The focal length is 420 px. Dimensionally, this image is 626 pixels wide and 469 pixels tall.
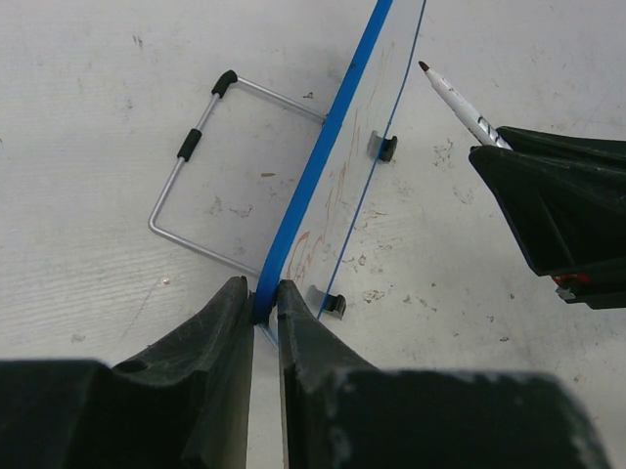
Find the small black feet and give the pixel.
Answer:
(387, 148)

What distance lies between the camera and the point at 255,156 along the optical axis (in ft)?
1.19

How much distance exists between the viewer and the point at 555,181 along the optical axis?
22.0 centimetres

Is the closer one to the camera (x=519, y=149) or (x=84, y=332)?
(x=519, y=149)

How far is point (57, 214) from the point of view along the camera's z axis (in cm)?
29.0

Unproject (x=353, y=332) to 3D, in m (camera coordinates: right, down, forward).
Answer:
(0.034, 0.083, 0.362)

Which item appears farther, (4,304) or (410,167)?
(410,167)

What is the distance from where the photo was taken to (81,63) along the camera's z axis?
0.32 m

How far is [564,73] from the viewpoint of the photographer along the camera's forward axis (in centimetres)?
55.1

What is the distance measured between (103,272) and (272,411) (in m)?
0.17

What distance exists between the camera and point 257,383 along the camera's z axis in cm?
32.1

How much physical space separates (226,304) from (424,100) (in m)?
0.40

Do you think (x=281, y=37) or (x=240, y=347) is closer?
(x=240, y=347)

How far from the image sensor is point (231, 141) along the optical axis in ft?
1.17

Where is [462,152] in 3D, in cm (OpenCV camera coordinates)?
(15.4, -8.5, 45.5)

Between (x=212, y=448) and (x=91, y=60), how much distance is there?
34.7cm

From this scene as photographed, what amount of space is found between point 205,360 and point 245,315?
46 mm

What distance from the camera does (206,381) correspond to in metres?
0.07
